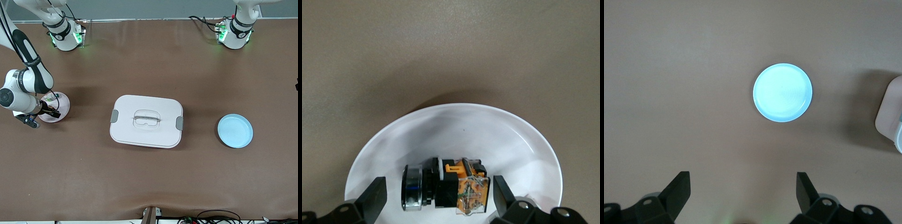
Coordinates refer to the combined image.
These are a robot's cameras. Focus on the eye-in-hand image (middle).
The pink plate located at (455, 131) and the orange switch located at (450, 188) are 4.4cm apart.
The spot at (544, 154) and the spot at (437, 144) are 9.4cm apart.
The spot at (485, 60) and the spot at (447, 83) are 3.4cm apart.
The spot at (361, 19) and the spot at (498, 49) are 10.1cm apart.
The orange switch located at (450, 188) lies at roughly 13.6cm from the camera.
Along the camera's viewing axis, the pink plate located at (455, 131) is 15.1cm out.
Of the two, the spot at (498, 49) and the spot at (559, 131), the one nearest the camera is the spot at (498, 49).
